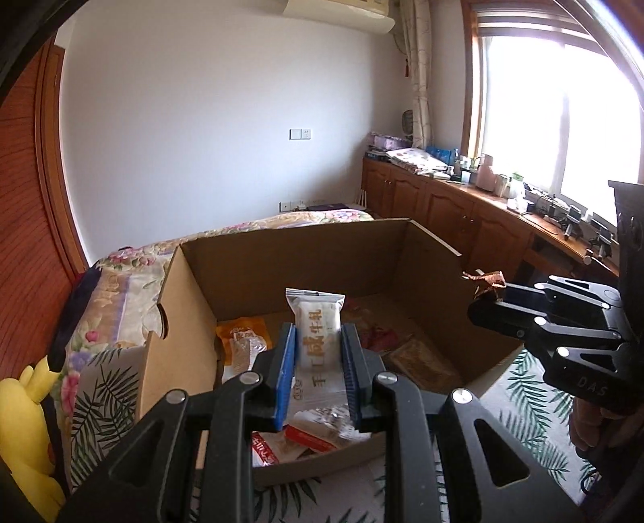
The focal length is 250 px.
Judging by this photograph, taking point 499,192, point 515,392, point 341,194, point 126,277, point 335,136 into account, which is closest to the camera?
point 515,392

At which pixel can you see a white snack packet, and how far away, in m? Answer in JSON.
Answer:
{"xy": [317, 326], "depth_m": 0.115}

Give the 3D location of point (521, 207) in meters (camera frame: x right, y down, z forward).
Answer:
(1.056, -0.310, 0.952)

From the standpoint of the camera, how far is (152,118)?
3.849ft

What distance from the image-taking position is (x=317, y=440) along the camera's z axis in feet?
0.54

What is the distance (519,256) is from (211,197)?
6.649 feet

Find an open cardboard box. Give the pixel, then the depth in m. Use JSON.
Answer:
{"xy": [281, 257], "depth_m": 0.292}

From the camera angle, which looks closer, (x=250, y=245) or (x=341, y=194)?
(x=250, y=245)

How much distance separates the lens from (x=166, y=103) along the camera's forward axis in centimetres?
116.4

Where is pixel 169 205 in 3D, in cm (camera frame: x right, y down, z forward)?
(-113.2, -46.0, 157.4)

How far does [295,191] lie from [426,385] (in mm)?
1908

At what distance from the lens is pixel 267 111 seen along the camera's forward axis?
4.962 ft

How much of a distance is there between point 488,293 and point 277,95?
188.1 centimetres

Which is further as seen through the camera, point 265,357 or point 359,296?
point 359,296

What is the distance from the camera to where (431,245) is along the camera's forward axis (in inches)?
11.27

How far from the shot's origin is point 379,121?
6.113 ft

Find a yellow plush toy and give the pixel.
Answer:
[28,442]

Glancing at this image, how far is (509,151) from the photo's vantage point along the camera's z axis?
3.931 feet

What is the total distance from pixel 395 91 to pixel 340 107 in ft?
1.93

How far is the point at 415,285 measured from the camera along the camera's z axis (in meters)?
0.32
